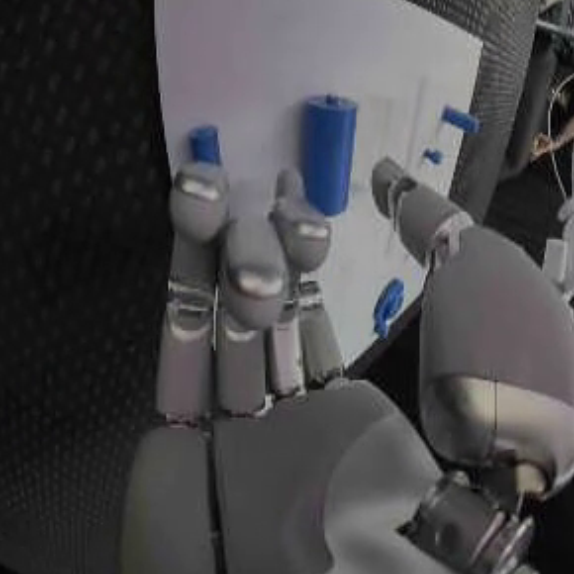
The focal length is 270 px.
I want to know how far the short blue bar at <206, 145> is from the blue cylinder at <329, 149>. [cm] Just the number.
6.8
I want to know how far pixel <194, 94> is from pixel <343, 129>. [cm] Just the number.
8.1
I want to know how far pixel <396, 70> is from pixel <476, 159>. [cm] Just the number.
33.4
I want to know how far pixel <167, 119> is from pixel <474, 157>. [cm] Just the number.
48.3
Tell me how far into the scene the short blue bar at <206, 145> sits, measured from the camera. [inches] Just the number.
4.6
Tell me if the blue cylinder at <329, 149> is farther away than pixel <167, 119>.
yes
